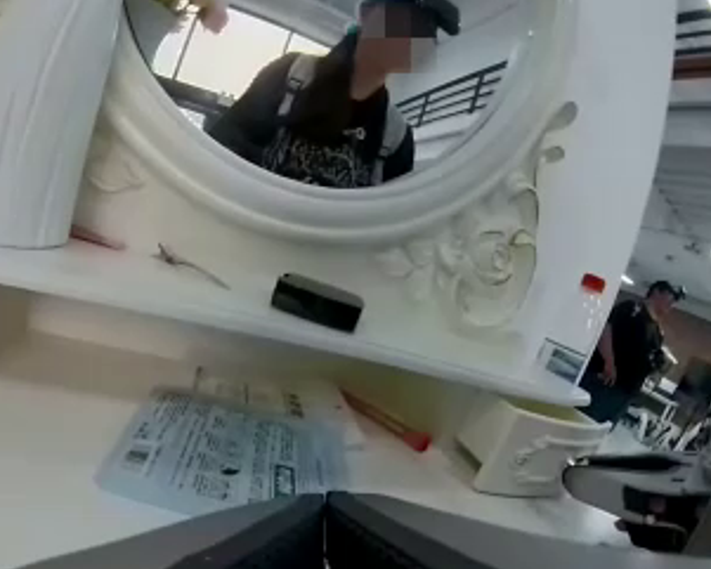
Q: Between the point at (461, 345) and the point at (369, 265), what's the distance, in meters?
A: Approx. 0.130 m
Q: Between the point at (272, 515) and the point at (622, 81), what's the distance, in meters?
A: Approx. 0.710 m
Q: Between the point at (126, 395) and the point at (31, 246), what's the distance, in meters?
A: Approx. 0.115 m
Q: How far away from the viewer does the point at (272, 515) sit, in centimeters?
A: Approx. 8.2 cm
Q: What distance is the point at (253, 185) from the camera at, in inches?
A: Approx. 10.8 in
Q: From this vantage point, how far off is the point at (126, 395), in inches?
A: Approx. 8.2 in
